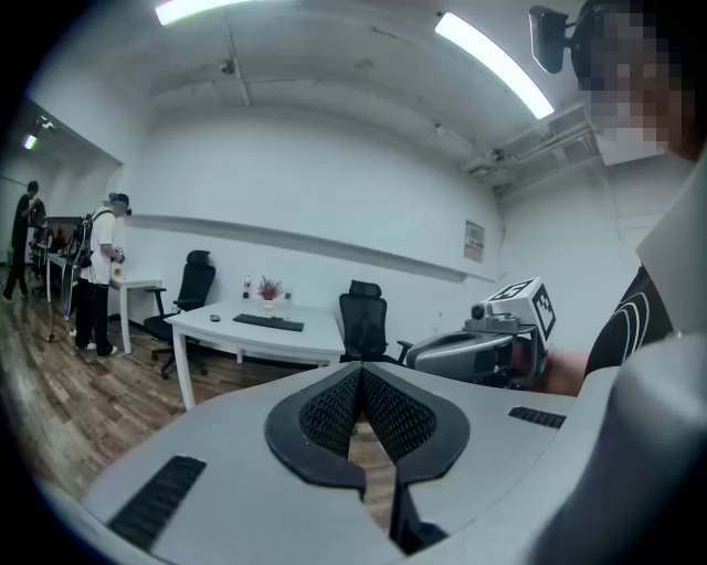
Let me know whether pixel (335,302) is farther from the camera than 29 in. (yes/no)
Yes

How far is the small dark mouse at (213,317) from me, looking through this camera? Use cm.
79.2 cm

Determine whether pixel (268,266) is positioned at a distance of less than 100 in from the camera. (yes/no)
Yes

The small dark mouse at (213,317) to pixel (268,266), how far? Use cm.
90.7 cm

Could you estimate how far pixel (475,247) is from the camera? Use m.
2.076 m

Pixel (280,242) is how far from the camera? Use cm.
163.2 cm

